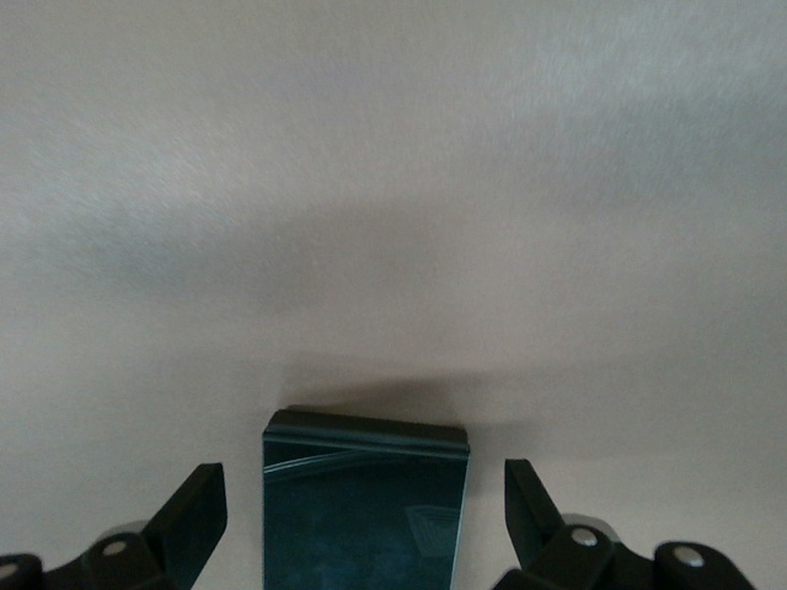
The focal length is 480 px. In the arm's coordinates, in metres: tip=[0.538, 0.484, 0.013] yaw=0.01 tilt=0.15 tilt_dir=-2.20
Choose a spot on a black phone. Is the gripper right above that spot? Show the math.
Black phone: at (367, 510)
Where the gripper would land: (365, 470)
Offset right in the image ≈ 0.001 m
Offset up in the image ≈ -0.011 m
Image right, in the arm's axes = (cos(yaw), sin(yaw)) = (cos(0.01), sin(0.01)) = (1.000, 0.010)
Image up, in the arm's axes = (-sin(yaw), cos(yaw)) = (-0.010, 1.000)
Move = offset right × image right + offset up × image up = 0.001 × (1.000, 0.010) + (-0.011) × (-0.010, 1.000) = (0.001, -0.011) m
Goal = tip + move = (0.538, 0.484) + (0.001, -0.011) = (0.539, 0.473) m
Distance to move = √(0.001² + (-0.011)²) = 0.011 m
Lined up (within 0.02 m)? 0.011 < 0.02, so yes
